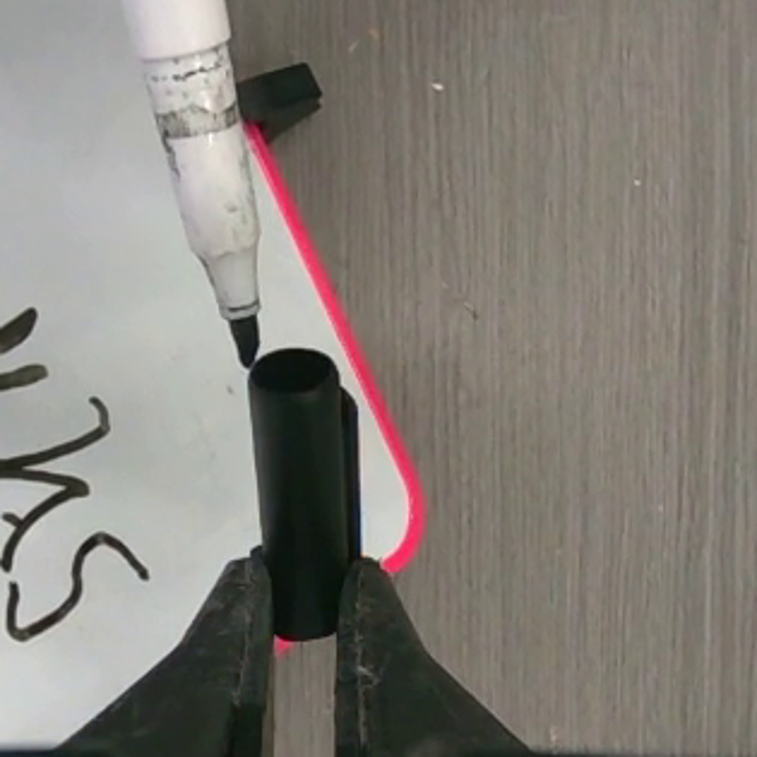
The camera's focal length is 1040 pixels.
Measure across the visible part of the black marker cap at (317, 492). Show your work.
Physical span ≈ 1.2 cm
Edges: (260, 497), (356, 489)
Span in pixels = √((356 - 260)² + (497 - 489)²) = 96 px
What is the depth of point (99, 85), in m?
0.314
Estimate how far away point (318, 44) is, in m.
0.369
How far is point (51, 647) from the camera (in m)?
0.266
